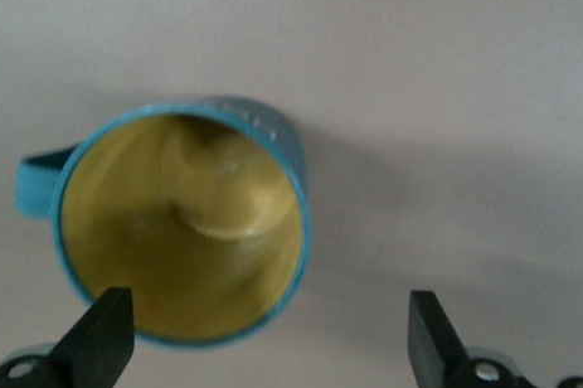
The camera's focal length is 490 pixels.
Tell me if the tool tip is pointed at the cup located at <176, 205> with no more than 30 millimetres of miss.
no
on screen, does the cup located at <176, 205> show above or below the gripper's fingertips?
above
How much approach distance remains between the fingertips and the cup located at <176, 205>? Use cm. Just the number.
9
